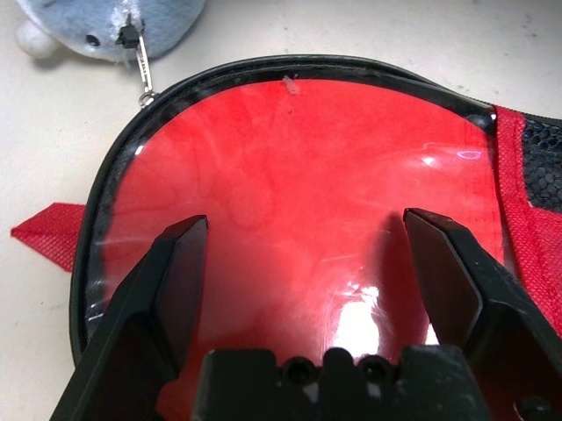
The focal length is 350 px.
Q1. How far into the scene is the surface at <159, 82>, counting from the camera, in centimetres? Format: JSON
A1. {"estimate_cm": 16.7}

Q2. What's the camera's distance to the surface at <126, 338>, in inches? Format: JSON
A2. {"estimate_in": 2.8}

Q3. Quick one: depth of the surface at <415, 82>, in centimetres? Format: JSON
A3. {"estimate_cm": 15.4}

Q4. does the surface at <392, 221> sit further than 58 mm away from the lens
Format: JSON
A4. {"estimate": true}

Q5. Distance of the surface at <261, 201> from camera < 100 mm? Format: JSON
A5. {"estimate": false}

